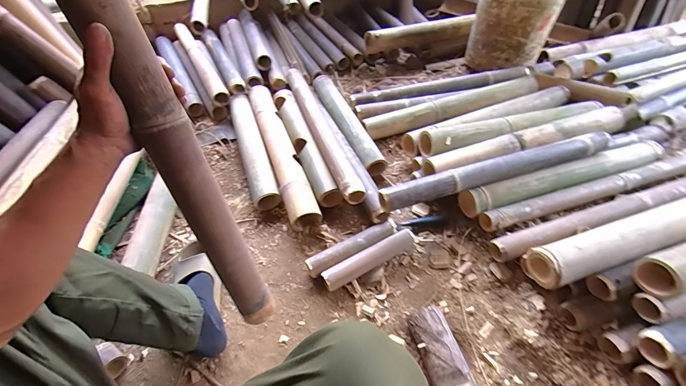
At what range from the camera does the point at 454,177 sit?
75.2cm

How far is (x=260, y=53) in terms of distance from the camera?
121.7 centimetres

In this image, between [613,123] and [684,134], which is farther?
[684,134]

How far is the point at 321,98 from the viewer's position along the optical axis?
1114 millimetres

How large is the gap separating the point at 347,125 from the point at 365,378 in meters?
0.86

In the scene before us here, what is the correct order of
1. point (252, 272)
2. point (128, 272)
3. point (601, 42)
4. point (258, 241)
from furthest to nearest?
point (601, 42) → point (258, 241) → point (128, 272) → point (252, 272)

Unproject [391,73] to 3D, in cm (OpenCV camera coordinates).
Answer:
(20.3, -49.7, 133.2)

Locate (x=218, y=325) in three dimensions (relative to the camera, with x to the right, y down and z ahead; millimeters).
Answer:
(-247, 263, 633)

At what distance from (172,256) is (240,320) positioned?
270 mm

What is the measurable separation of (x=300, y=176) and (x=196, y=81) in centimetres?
61.0

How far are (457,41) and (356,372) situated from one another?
4.608ft

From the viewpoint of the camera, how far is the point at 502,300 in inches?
27.67

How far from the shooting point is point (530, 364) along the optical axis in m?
0.62

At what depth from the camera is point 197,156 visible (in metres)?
0.39

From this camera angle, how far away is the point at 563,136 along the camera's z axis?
862mm

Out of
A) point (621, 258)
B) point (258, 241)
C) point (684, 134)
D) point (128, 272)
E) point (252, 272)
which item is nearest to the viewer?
point (252, 272)

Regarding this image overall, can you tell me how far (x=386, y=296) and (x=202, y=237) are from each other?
0.45 meters

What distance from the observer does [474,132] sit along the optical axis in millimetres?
863

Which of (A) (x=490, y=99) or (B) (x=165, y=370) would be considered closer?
(B) (x=165, y=370)

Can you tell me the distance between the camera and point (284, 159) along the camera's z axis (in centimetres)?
92.8

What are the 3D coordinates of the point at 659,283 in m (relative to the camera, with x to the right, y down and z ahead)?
(0.572, 0.163, 0.576)

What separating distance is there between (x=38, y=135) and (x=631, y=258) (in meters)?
1.32

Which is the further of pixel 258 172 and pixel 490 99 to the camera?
pixel 490 99
